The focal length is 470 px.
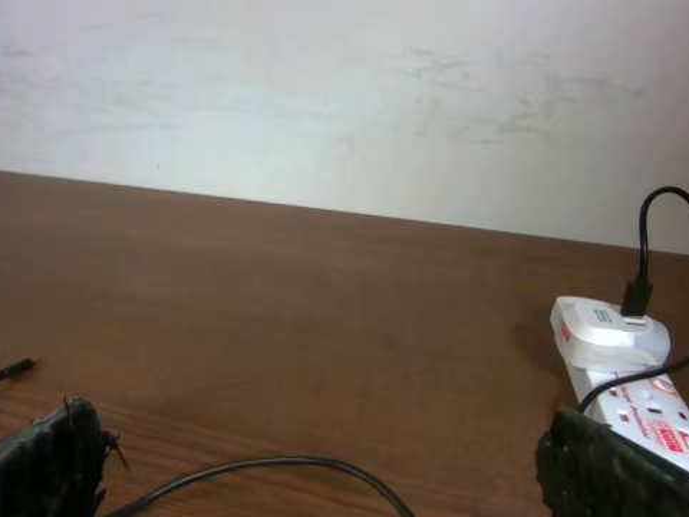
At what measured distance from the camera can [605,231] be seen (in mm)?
608

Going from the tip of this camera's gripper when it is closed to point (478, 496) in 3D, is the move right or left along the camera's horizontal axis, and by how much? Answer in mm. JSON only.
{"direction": "right", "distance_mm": 84}

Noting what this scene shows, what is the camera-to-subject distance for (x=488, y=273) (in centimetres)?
52.2

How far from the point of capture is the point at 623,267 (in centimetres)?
56.1

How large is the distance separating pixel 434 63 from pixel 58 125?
0.525m

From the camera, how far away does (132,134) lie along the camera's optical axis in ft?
2.091

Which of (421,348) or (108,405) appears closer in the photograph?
(108,405)

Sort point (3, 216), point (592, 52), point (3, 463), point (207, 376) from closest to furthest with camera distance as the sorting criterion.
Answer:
point (3, 463) → point (207, 376) → point (592, 52) → point (3, 216)

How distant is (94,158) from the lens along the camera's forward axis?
662mm

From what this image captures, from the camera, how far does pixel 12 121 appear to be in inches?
25.72

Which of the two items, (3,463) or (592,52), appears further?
(592,52)

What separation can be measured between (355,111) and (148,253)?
0.300 m

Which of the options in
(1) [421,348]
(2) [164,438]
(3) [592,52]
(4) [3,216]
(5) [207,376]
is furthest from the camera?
(4) [3,216]

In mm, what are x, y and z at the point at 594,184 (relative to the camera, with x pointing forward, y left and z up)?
(583, -308, 91)

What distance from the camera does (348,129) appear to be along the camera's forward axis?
594 millimetres

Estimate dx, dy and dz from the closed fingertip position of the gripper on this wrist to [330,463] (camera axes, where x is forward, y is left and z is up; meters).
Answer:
(0.194, 0.005, -0.093)

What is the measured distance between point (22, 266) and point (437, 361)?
0.421 meters

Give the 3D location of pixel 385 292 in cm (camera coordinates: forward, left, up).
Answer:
(47.3, -4.1, -3.4)

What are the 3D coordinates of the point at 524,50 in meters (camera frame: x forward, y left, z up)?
(0.526, -0.202, 0.233)

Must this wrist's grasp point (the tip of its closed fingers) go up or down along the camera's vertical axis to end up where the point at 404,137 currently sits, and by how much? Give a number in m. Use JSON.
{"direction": "up", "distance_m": 0.187}

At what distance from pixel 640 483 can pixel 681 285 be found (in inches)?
22.49

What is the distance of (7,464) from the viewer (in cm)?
6.6

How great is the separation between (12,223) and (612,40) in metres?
0.720

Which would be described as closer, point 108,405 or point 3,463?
point 3,463

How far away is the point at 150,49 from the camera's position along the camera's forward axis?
58.2 centimetres

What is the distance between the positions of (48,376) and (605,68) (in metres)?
0.619

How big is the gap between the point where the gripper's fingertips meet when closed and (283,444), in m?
0.226
